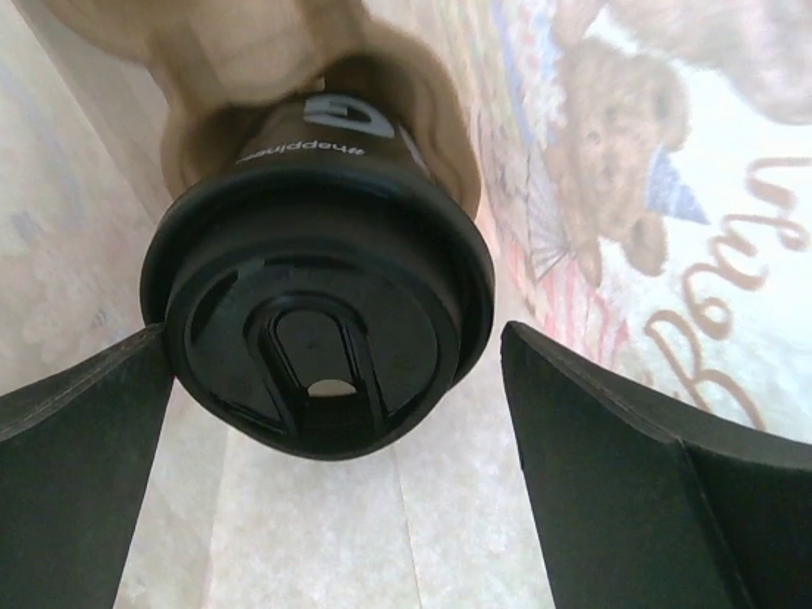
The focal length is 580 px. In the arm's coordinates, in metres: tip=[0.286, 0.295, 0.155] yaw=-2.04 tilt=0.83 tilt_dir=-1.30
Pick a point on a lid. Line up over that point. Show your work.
Lid: at (319, 293)
Where the gripper would land: (336, 336)
Error right in the image ~ -0.013 m
Error up in the image ~ 0.018 m
Image right, in the arm's axes = (cos(yaw), sin(yaw)) = (cos(-2.04), sin(-2.04)) = (-0.452, -0.892)
Image up, in the arm's axes = (-sin(yaw), cos(yaw)) = (0.892, -0.452)
Move = error right * image right + error up * image up = -0.013 * (-0.452, -0.892) + 0.018 * (0.892, -0.452) = (0.022, 0.003) m
Goal = tip + move = (0.286, 0.295) + (0.022, 0.003) = (0.308, 0.298) m
Length of the move = sqrt(0.022**2 + 0.003**2) = 0.022 m
Lined up before moving (within 0.02 m)? 0.022 >= 0.02, so no
